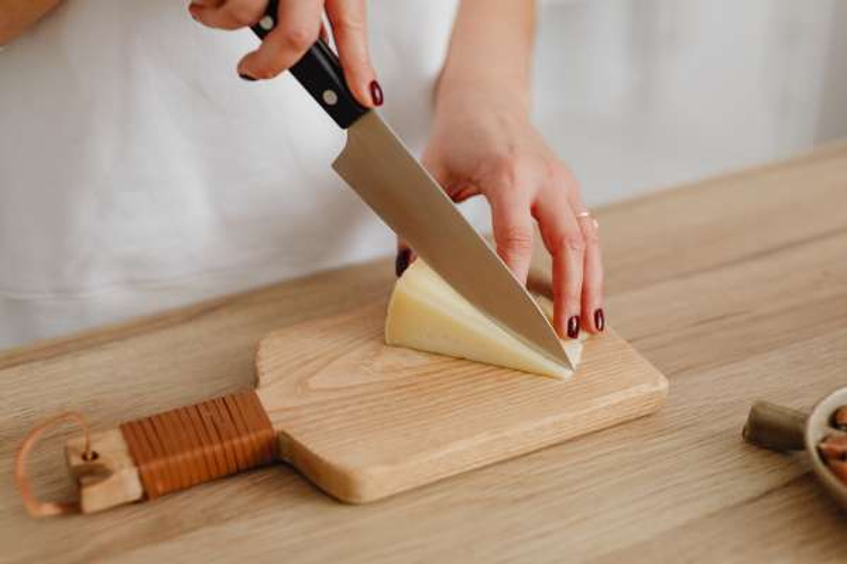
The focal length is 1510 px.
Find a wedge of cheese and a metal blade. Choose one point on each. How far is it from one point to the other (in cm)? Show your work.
Wedge of cheese: at (460, 326), depth ≈ 84.0 cm
Metal blade: at (439, 231), depth ≈ 85.8 cm
Offset in the image plane ≈ 5.4 cm
Depth offset = 85.8 - 84.0 = 1.8 cm
Total distance = sqrt(offset in the image plane^2 + depth offset^2) = sqrt(5.4^2 + 1.8^2) = 5.7 cm
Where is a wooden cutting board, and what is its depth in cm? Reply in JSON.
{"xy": [363, 416], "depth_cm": 80.0}
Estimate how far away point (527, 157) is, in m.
0.924
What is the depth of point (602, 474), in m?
0.792
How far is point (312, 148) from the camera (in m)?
1.016
